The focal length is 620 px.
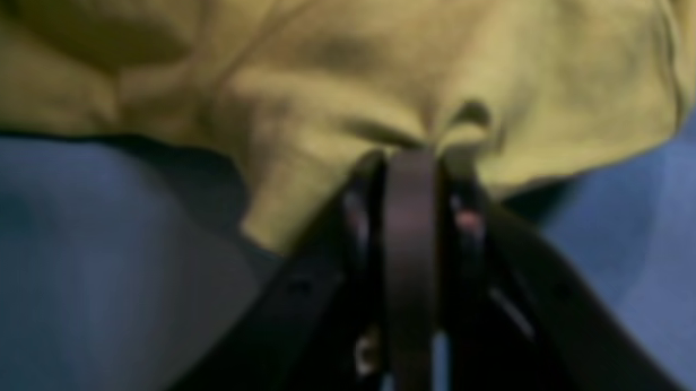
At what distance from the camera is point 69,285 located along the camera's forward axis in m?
0.26

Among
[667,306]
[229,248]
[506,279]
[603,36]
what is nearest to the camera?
[506,279]

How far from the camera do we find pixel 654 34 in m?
0.14

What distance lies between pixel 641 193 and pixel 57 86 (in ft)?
0.70

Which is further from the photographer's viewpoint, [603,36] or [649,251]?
[649,251]

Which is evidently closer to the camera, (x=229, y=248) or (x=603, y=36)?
(x=603, y=36)

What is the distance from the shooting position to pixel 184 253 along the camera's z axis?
249 millimetres

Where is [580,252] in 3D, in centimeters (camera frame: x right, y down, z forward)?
(7.9, 1.9, 20.2)

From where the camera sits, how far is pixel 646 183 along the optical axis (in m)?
0.20

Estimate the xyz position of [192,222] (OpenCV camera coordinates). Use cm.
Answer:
(-5.9, 1.1, 25.0)

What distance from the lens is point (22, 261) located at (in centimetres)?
27.0

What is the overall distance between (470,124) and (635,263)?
0.10 meters

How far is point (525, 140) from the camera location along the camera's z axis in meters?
0.14

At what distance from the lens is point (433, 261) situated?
0.09m

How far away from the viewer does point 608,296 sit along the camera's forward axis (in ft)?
0.64

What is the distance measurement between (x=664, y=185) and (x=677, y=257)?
0.080 ft

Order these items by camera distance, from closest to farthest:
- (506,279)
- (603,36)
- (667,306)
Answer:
(506,279) < (603,36) < (667,306)

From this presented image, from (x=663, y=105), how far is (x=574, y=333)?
10.1 cm

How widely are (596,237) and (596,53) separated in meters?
0.08

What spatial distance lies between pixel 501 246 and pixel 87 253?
216 mm

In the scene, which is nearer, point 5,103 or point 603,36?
point 603,36

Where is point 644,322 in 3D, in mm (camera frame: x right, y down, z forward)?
(97, 42, 191)

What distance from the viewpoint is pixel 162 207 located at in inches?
10.08
